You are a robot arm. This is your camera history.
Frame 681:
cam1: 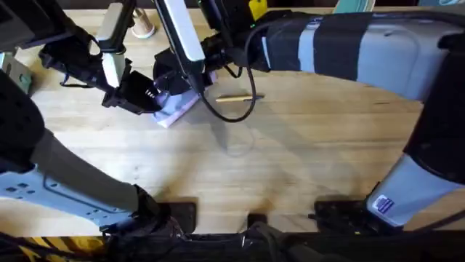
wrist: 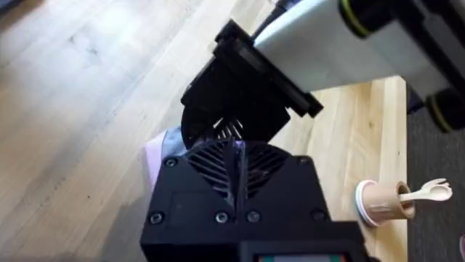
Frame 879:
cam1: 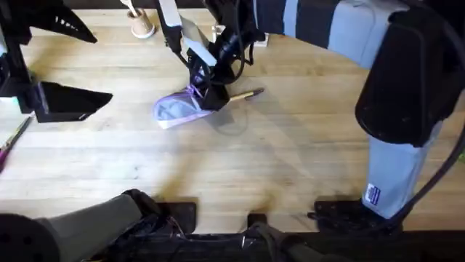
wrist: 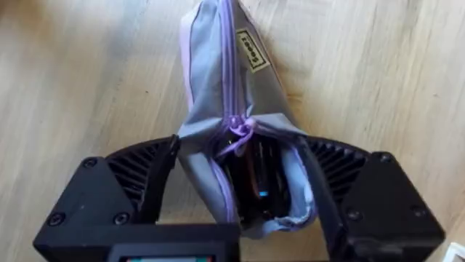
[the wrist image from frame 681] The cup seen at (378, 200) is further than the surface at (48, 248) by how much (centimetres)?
19.1 cm
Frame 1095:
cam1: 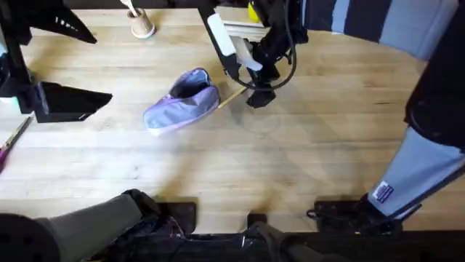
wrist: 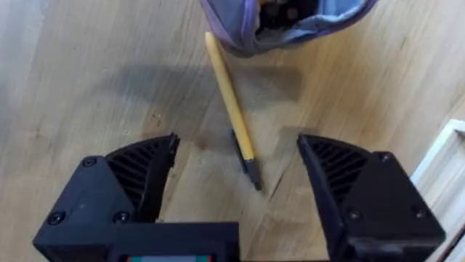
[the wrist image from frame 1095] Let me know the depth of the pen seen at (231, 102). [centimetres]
22.8 cm
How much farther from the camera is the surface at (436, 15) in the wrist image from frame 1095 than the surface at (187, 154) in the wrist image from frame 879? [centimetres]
4.3 cm
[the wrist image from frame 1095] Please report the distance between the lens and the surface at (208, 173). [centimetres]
24.3 cm
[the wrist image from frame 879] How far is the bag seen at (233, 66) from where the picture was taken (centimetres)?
20.2 cm
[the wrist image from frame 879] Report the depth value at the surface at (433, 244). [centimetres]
10.5 cm
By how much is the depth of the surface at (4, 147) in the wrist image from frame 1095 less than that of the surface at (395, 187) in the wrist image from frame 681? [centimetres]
20.7 cm
